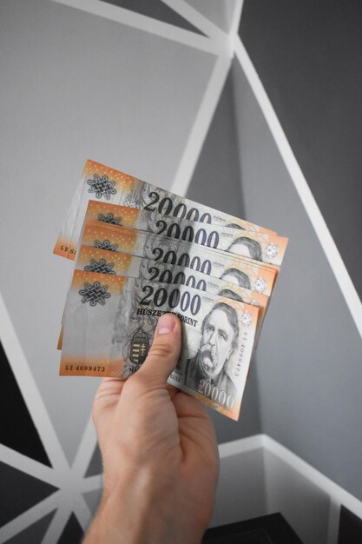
Find the distance between the stack of banknotes at column 160, row 279 and the camera.
That's 474 millimeters.
The spot at pixel column 216, row 289 and the spot at pixel column 42, row 330: which one is nearer to the camera?
The spot at pixel column 216, row 289.
Is the spot at pixel column 256, row 46 less than 1100 millimeters from the camera?
yes
Work out how far the stack of banknotes at column 160, row 279 is from the spot at pixel column 256, row 46.
Close to 230 millimeters.
What's the 3D distance the spot at pixel column 42, row 330 to the spot at pixel column 216, row 289?
About 184 millimeters apart.
Depth reading at the spot at pixel column 19, row 114?
The spot at pixel column 19, row 114 sits about 533 millimeters away.
